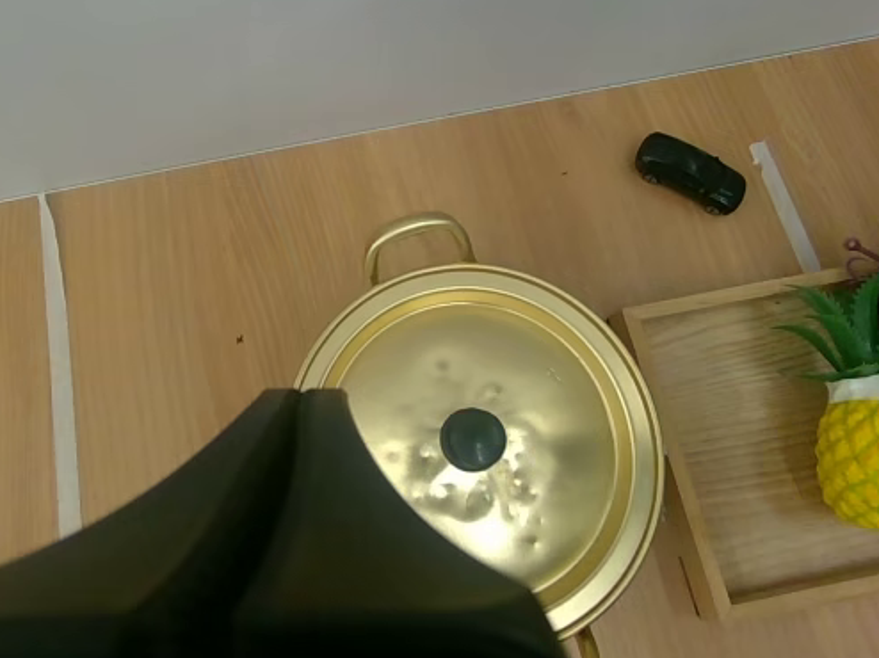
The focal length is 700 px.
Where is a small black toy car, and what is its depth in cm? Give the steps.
Pixel: (691, 173)
Edges: (639, 147), (742, 200)
Apparent size = sqrt((742 - 639)^2 + (200 - 147)^2) = 116 px
Actual size ≈ 6.9 cm
Distance = focal length * actual size / apparent size = 700 * 6.9 / 116 = 41.6 cm
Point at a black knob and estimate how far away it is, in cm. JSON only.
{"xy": [474, 441], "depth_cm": 29.2}
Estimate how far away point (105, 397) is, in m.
0.40
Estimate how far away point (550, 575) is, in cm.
29.8
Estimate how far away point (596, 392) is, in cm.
32.7
